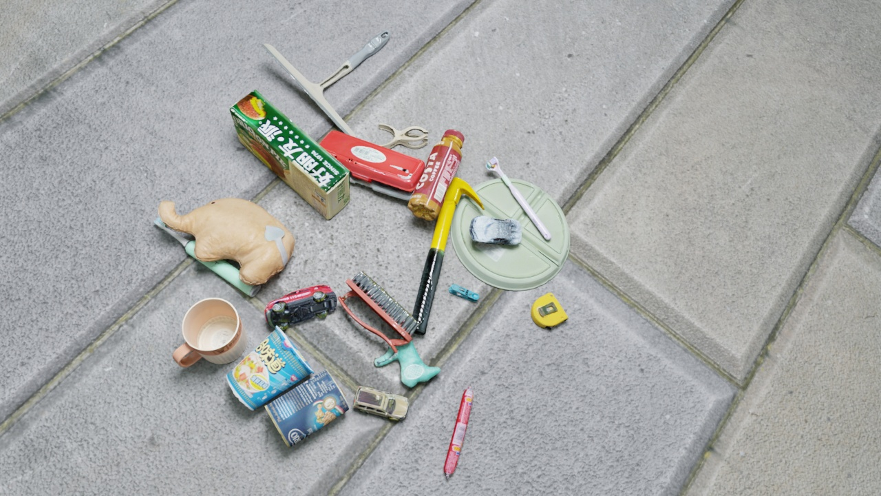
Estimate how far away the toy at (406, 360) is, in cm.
105.8
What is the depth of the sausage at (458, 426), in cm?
103.0
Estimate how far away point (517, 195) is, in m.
1.167
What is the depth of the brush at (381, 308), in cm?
105.7
